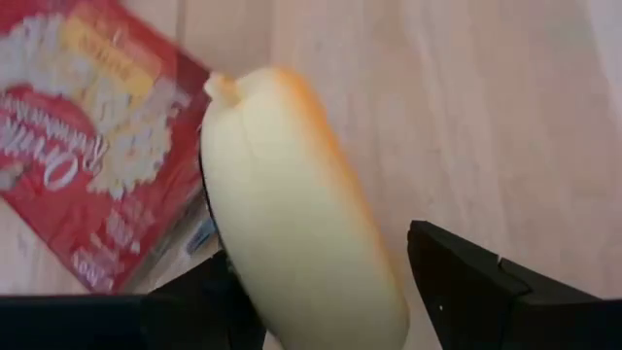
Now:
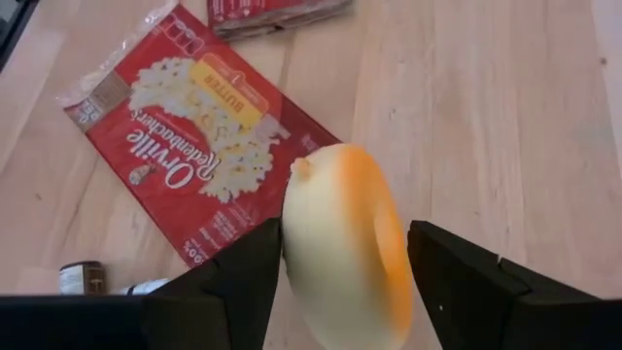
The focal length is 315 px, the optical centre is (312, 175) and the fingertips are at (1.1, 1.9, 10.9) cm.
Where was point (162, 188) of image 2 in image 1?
[41, 189]
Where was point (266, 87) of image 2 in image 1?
[157, 41]
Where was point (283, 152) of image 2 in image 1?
[183, 124]
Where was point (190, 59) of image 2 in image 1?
[57, 16]
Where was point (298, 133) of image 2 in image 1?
[201, 98]
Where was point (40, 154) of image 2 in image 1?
out of view
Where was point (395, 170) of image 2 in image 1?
[331, 120]
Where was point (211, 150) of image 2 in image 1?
[97, 133]
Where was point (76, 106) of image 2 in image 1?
out of view
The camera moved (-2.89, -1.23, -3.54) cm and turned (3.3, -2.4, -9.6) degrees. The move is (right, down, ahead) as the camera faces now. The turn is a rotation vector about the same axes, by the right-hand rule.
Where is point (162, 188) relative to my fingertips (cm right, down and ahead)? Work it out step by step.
In image 1: (41, 189)
Lens distortion: small
Without the rotation = (41, 189) rotated by (-3.3, 2.4, 9.6) degrees = (63, 163)
Shift in x = 63 - 162 = -99 px
Pixels from centre = 63 - 312 = -249 px
Depth = (focal length * move right - pixels from centre * move ahead) / shift = (315 * (-2.89) - (-249) * (-3.54)) / (-99) = (-910.35 - 881.46) / (-99) = -1791.81 / (-99) = 18.1 cm
Right of the camera = (x - centre x) * depth / focal length = (162 - 312) * 18.1 / 315 = -8.6 cm
Down from the camera = (y - centre y) * depth / focal length = (188 - 175) * 18.1 / 315 = 0.7 cm
From the fingertips = (right, down, depth) - fingertips = (-8.6, 0.7, 18.1) - (1.1, 1.9, 10.9) = (-9.7, -1.2, 7.2) cm
Between the fingers? no
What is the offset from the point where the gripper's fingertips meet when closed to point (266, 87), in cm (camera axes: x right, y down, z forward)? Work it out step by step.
In image 1: (157, 41)
Lens distortion: small
Without the rotation = (157, 41) rotated by (-3.3, 2.4, 9.6) degrees = (198, 42)
Shift in x = 198 - 266 = -68 px
Pixels from centre = 198 - 312 = -114 px
Depth = (focal length * move right - pixels from centre * move ahead) / shift = (315 * (-2.89) - (-114) * (-3.54)) / (-68) = (-910.35 - 403.56) / (-68) = -1313.91 / (-68) = 19.3 cm
Right of the camera = (x - centre x) * depth / focal length = (266 - 312) * 19.3 / 315 = -2.8 cm
Down from the camera = (y - centre y) * depth / focal length = (87 - 175) * 19.3 / 315 = -5.4 cm
From the fingertips = (right, down, depth) - fingertips = (-2.8, -5.4, 19.3) - (1.1, 1.9, 10.9) = (-3.9, -7.3, 8.4) cm
Between the fingers? no
